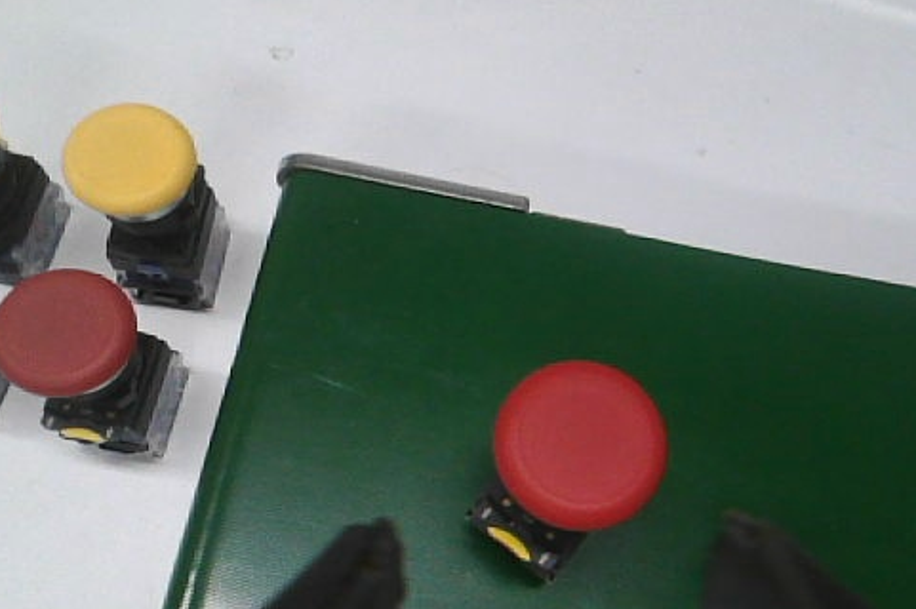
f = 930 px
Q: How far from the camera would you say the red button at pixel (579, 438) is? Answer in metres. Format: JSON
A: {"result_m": 0.224}
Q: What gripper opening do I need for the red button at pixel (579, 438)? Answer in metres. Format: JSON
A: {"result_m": 0.041}
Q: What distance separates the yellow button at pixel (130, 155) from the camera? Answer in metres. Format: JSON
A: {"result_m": 0.283}
